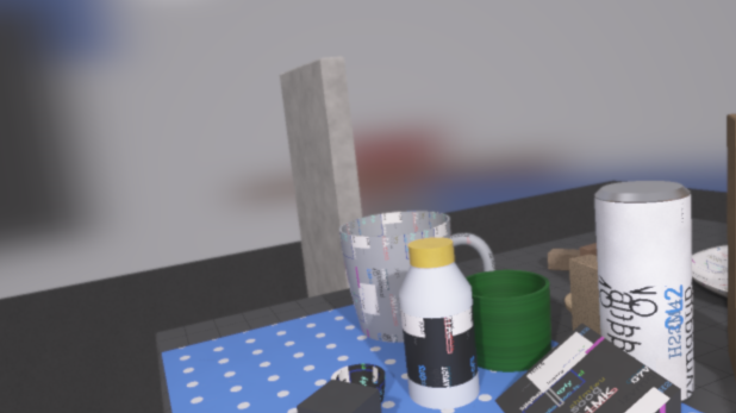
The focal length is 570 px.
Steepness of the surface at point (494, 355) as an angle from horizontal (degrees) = 88 deg
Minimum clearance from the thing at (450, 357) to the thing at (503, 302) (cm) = 1.6 cm
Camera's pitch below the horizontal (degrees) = 10 deg
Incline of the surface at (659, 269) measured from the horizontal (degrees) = 90 deg
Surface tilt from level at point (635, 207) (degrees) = 88 deg
